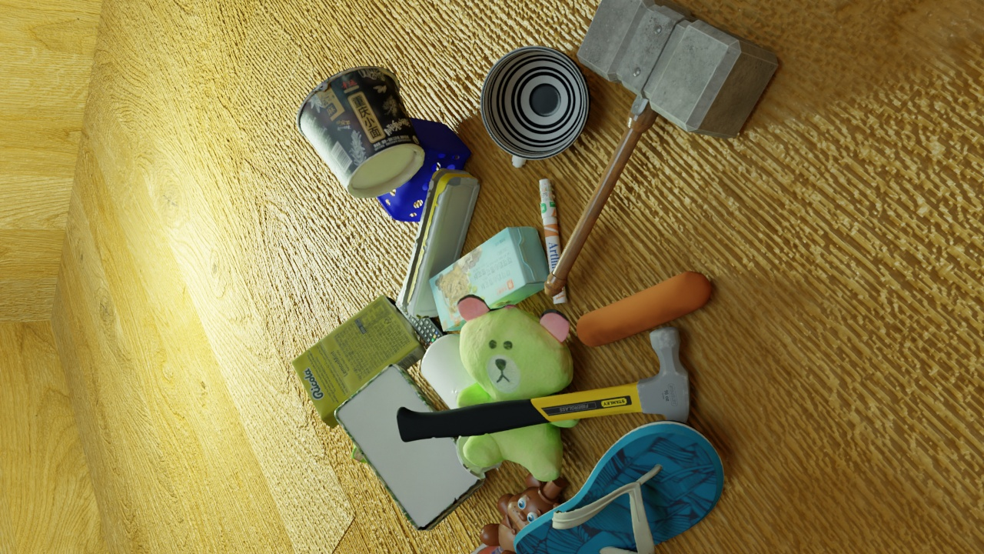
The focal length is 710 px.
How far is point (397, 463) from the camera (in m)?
0.921
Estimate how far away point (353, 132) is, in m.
0.806
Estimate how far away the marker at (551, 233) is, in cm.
82.2
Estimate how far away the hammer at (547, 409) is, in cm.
74.5
